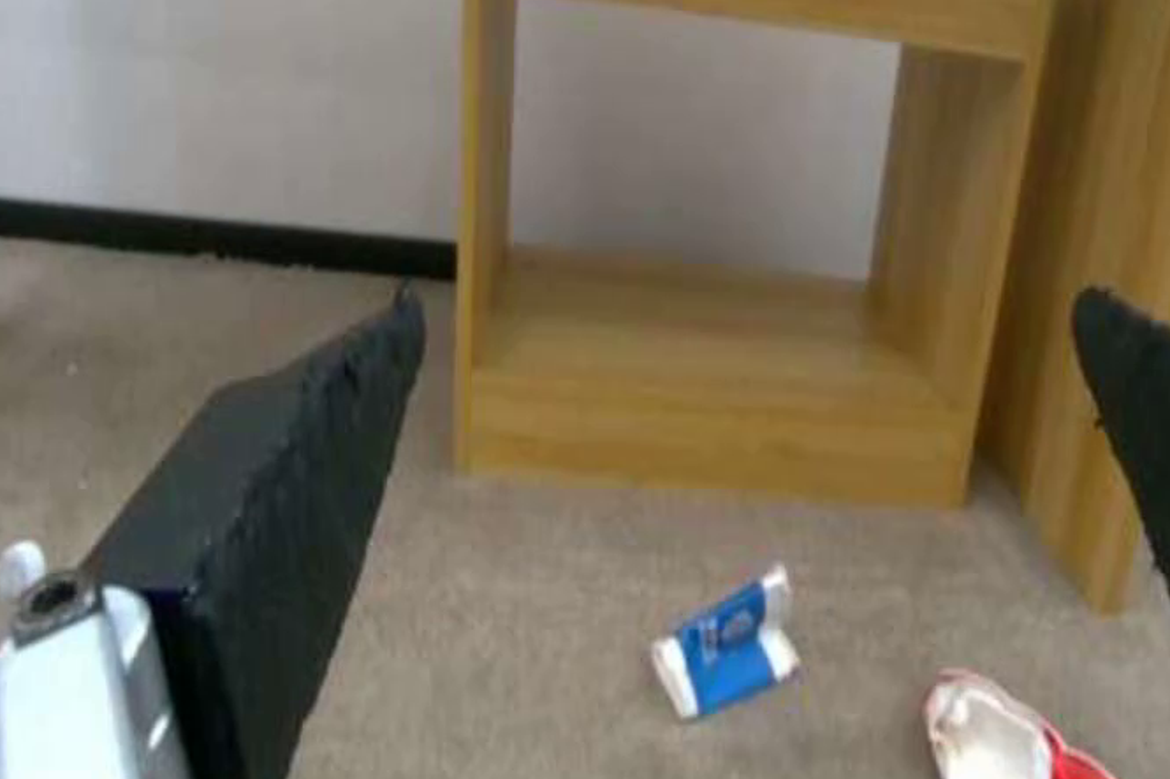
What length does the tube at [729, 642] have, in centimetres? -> 11.3 centimetres
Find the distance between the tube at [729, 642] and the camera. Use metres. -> 0.694 metres
